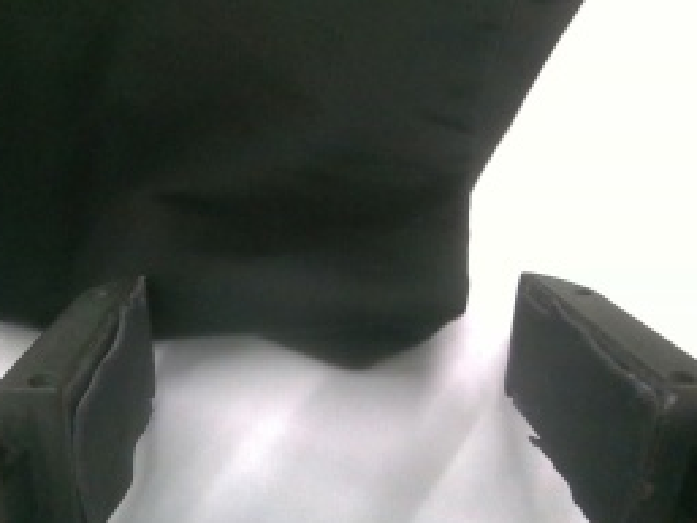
Q1. Distance of the spot at (305, 14) from the lens, in meters?
A1. 0.112 meters

Q2. The spot at (305, 14) to the spot at (248, 218), how far, in meters?
A2. 0.040 meters

Q3. camera to the spot at (248, 218) distance pls
Measure in meters.
A3. 0.112 meters

Q4. Distance from camera: which is greater, the spot at (419, 280) or the spot at (551, 218)?
A4. the spot at (551, 218)

